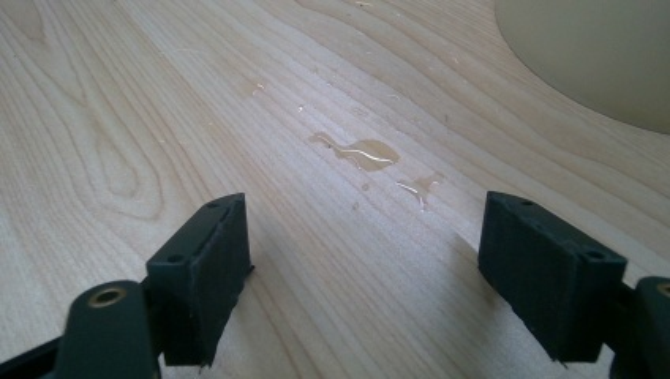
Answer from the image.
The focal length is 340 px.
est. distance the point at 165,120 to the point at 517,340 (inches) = 5
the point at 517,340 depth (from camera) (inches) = 4
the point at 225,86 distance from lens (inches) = 6
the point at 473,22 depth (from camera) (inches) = 6
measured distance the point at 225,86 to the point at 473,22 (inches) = 5
